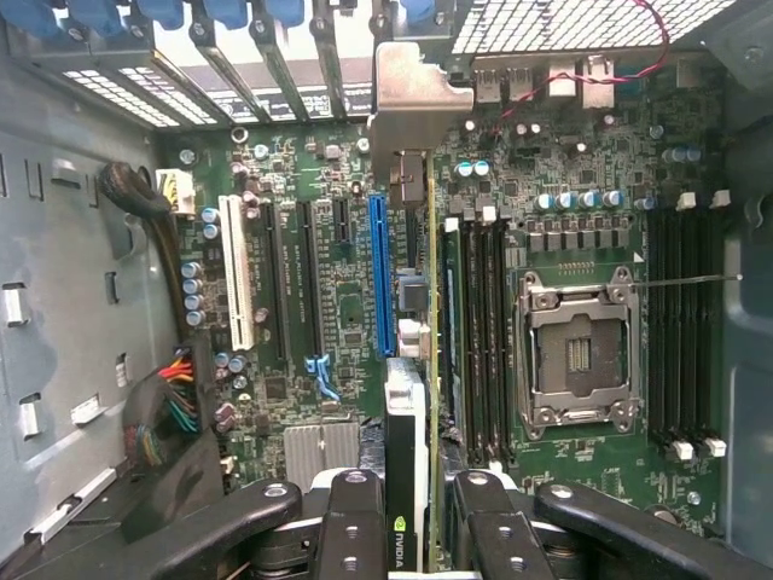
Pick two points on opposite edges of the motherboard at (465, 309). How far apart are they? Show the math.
True size ≈ 31.6 cm
Edges: (188, 320), (720, 299)
Size in pixels = √((720 - 188)² + (320 - 299)²) = 532 px
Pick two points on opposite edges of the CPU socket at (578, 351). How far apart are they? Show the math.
True size ≈ 8.2 cm
Edges: (575, 287), (582, 422)
Size in pixels = √((582 - 575)² + (422 - 287)²) = 135 px
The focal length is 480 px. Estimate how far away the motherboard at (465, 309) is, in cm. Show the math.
Distance from the camera = focal length · true size / size in pixels = 480 · 31.6 / 532 = 28.5 cm
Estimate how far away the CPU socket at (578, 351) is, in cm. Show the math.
Distance from the camera = focal length · true size / size in pixels = 480 · 8.2 / 135 = 29.2 cm
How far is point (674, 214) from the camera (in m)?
0.28
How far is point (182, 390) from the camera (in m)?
0.25
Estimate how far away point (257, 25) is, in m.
0.16
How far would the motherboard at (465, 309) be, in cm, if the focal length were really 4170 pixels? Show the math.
Distance from the camera = focal length · true size / size in pixels = 4170 · 31.6 / 532 = 247.7 cm
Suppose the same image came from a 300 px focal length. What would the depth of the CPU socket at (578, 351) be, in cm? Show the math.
Distance from the camera = focal length · true size / size in pixels = 300 · 8.2 / 135 = 18.2 cm
